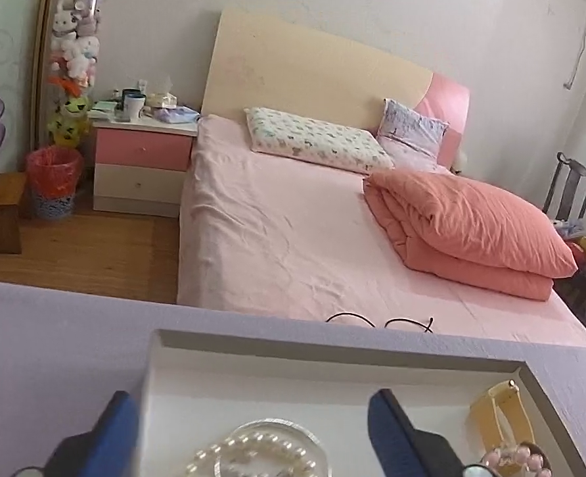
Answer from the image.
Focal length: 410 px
Q: How far off is pixel (261,117) from whoever took this picture?
A: The depth is 1.80 meters.
Q: What is the depth value of pixel (5,104)?
A: I'd say 1.36 meters.
Q: Estimate, in the real 3D scene, the distance from pixel (376,243) to pixel (5,104).
A: Somewhere around 1.62 meters.
